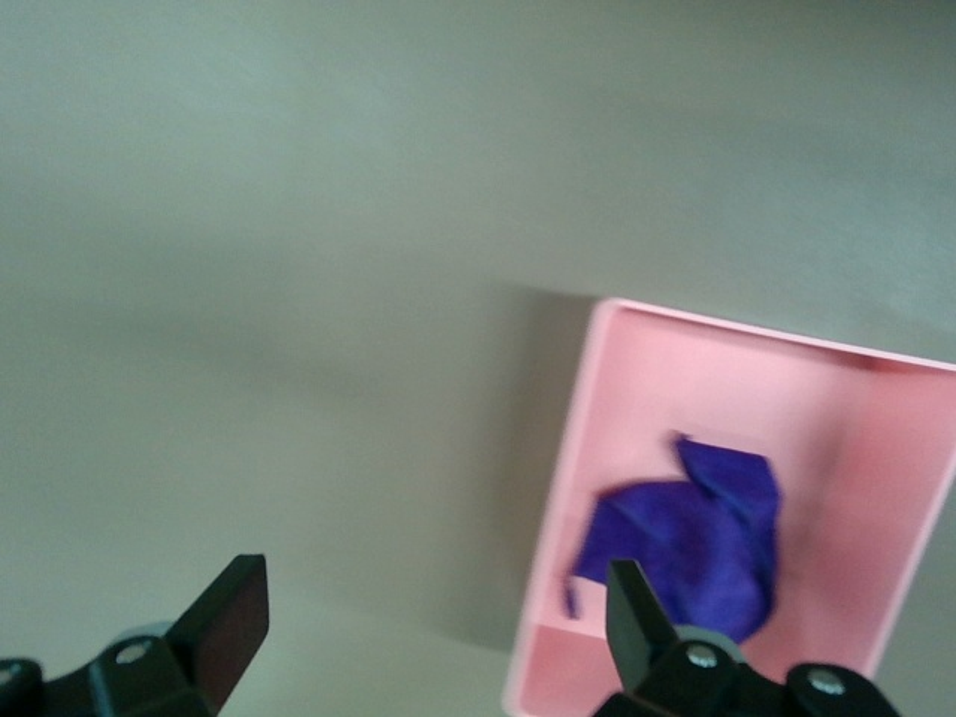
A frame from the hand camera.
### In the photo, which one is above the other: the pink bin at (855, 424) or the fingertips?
The pink bin at (855, 424).

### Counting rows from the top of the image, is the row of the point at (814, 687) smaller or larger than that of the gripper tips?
Larger.

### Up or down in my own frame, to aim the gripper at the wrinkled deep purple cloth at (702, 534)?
Down.

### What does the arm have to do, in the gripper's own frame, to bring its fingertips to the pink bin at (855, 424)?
Right: 0.319 m; down: 0.028 m; forward: 0.301 m.

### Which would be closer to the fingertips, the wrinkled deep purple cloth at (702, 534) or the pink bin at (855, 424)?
The wrinkled deep purple cloth.

